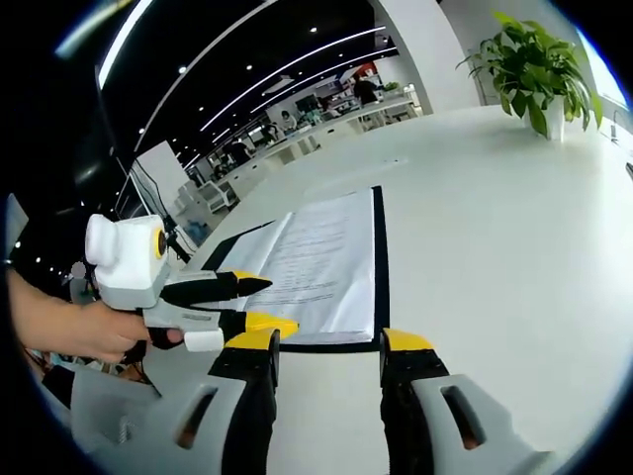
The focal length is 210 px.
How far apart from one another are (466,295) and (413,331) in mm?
60

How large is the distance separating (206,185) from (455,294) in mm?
3534

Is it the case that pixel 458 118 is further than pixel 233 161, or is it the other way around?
pixel 233 161

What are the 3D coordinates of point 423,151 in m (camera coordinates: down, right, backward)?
(-0.227, 0.248, -0.450)

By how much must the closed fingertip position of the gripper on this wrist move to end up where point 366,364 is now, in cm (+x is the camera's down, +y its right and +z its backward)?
(4.4, 3.1, -3.0)

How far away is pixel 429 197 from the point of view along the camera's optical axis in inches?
11.68

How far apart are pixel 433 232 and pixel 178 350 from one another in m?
0.459

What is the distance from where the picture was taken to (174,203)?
3.408 m

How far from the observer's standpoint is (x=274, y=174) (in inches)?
41.46

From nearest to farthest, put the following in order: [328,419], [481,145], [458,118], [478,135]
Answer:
[328,419], [481,145], [478,135], [458,118]

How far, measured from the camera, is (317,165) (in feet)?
2.487

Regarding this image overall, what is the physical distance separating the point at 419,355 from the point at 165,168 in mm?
5041

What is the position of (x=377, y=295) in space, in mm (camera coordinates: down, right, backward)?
(55, 54, -206)

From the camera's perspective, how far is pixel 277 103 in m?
5.072

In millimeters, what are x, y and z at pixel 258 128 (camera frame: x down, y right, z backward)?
(-3198, -1873, -5033)

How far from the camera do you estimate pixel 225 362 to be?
0.214 ft

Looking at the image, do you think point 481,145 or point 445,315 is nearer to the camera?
point 445,315

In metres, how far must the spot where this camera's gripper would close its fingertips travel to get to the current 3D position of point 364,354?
0.062

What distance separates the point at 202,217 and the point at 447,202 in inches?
154.28

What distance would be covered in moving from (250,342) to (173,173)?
497.2 centimetres

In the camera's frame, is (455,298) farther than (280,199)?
No

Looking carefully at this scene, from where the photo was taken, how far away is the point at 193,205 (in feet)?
10.659

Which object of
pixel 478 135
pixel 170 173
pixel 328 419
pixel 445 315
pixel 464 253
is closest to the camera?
pixel 328 419

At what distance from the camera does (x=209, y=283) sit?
0.619 feet

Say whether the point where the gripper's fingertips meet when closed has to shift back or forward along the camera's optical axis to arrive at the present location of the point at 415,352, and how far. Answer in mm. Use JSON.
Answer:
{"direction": "back", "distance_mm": 47}

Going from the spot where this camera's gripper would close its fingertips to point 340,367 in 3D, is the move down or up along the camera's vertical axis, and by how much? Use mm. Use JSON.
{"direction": "down", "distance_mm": 51}

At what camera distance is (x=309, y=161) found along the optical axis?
90.7 cm
